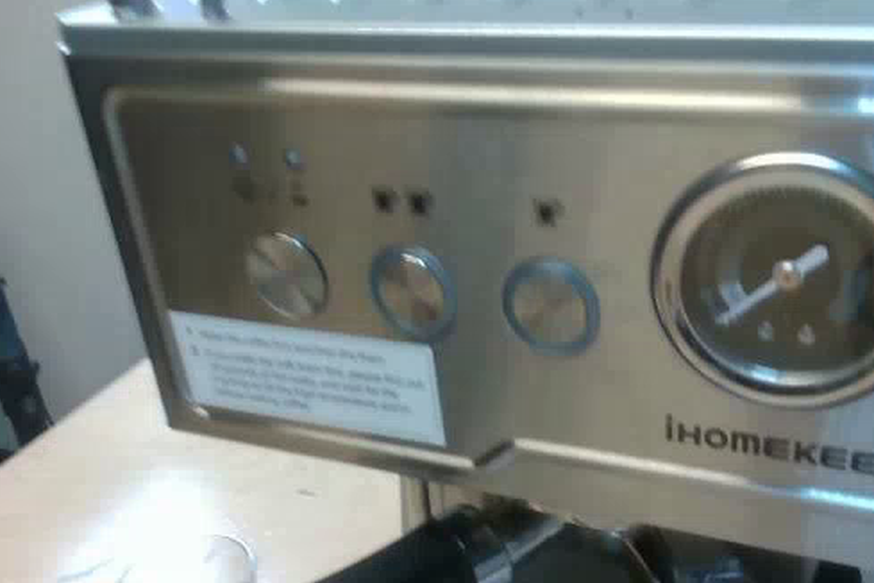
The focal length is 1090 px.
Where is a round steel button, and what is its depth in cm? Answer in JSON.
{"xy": [283, 269], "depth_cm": 23.3}
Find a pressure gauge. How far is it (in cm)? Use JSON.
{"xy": [792, 263], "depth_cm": 19.0}
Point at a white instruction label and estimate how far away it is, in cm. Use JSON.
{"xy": [252, 367], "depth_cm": 25.2}
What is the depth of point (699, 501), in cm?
21.9
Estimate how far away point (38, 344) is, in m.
1.396
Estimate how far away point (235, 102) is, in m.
0.216
